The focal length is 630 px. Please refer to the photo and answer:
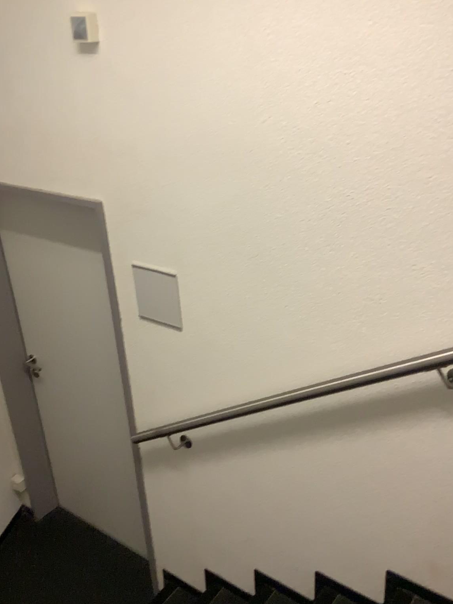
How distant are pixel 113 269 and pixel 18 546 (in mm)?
1947

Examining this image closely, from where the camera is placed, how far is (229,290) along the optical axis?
2062 millimetres

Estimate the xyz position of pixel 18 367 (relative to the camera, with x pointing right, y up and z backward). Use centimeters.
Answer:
(-108, -34, -327)

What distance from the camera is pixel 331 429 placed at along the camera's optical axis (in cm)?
205

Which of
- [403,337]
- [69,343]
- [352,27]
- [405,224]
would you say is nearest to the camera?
[352,27]

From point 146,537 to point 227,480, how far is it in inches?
29.5

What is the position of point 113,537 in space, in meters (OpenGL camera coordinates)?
(-0.61, -1.27, -3.43)

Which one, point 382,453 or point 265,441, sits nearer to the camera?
point 382,453

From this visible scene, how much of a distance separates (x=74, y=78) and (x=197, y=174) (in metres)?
0.57

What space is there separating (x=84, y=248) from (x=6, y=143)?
0.52m

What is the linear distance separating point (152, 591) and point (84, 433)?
0.83 metres

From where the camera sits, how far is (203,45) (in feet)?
5.75

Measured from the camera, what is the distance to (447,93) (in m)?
1.42

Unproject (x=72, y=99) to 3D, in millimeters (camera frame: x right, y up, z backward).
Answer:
(-534, 701, -2148)

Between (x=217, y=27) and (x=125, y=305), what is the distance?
1082 mm

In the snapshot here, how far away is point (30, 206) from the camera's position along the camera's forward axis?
9.17 feet

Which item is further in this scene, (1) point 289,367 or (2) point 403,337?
(1) point 289,367

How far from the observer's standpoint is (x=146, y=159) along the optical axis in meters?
2.05

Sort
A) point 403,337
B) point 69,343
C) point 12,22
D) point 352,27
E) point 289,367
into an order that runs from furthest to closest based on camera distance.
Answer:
point 69,343 > point 12,22 > point 289,367 > point 403,337 > point 352,27

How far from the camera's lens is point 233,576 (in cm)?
270

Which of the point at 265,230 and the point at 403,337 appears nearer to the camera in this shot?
the point at 403,337

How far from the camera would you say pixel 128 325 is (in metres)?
2.44

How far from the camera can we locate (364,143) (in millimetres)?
1593
